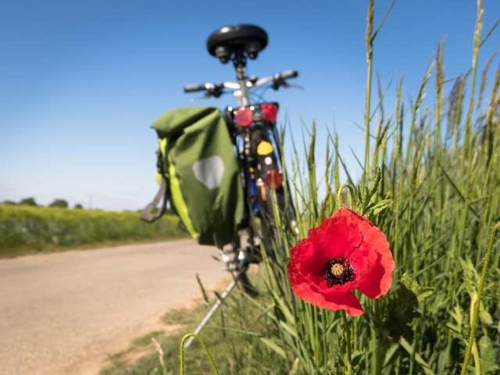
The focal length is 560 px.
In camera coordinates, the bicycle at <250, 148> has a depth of 6.2 ft.
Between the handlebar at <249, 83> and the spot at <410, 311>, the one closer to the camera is the spot at <410, 311>.
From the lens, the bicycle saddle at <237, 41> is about 6.9 ft away.
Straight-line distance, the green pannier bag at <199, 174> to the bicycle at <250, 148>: 0.8 ft.
